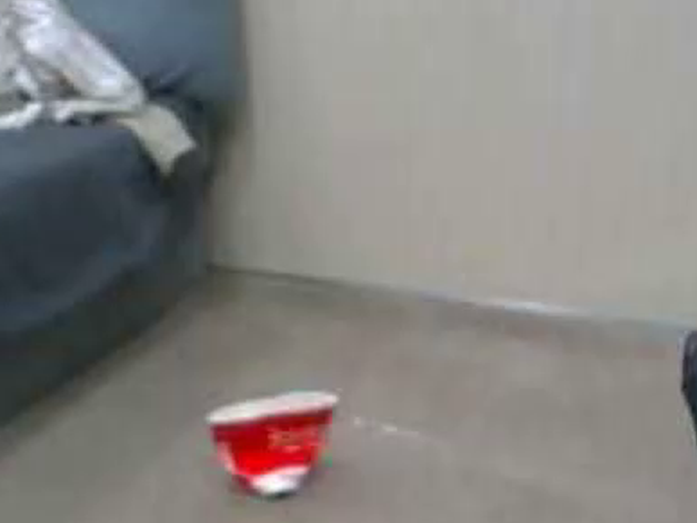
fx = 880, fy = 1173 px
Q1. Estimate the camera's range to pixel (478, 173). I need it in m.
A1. ~1.50 m

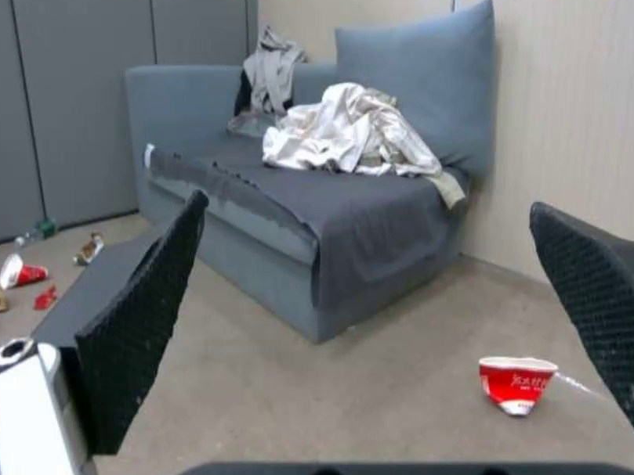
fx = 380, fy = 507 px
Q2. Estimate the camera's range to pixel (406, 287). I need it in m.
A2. ~1.18 m

